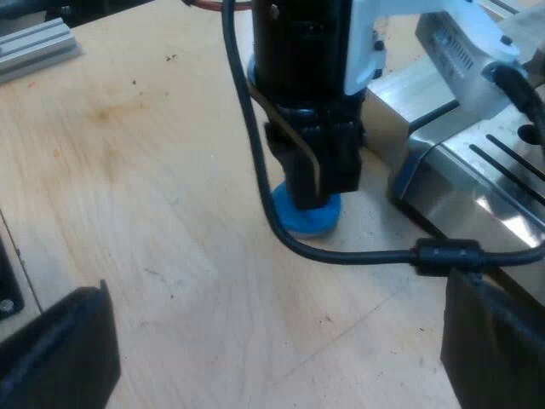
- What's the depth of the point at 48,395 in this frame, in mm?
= 79
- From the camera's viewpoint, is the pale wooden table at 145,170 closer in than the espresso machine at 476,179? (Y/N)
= N
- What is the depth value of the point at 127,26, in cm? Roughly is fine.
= 53
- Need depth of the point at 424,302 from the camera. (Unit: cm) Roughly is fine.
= 33
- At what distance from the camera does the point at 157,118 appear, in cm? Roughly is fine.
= 44
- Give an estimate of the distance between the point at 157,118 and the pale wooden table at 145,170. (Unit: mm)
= 61
